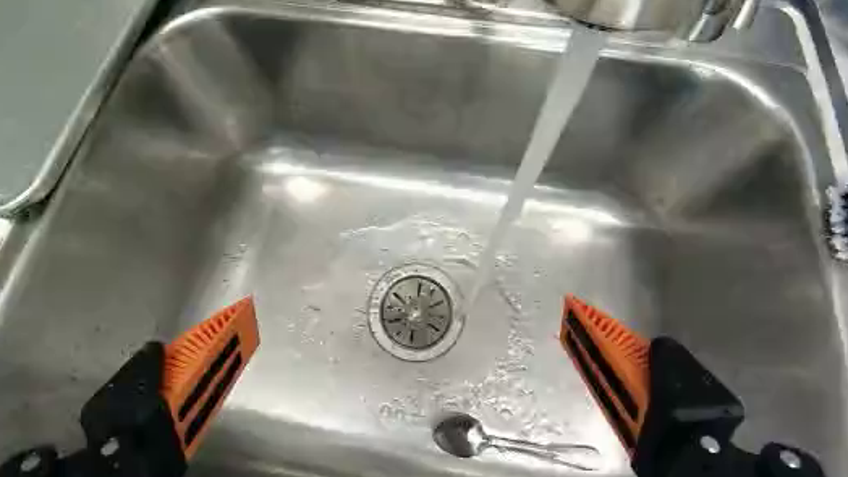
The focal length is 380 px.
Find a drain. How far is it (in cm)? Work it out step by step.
Position in the image: (415, 299)
Edges: (415, 264), (415, 359)
Apparent size = 359 − 264 = 95 px
Real size ≈ 10.7 cm
Depth = focal length × real size ÷ apparent size = 380 × 10.7 ÷ 95 = 42.8 cm
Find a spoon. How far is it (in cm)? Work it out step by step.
Position in the image: (462, 435)
Edges: (432, 432), (598, 450)
Apparent size = √((598 − 432)² + (450 − 432)²) = 167 px
Real size ≈ 16.8 cm
Depth = focal length × real size ÷ apparent size = 380 × 16.8 ÷ 167 = 38.2 cm
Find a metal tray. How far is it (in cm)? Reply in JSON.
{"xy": [5, 47], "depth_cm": 31.6}
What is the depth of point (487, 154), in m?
0.43
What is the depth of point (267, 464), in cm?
38.7
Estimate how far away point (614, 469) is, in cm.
37.8
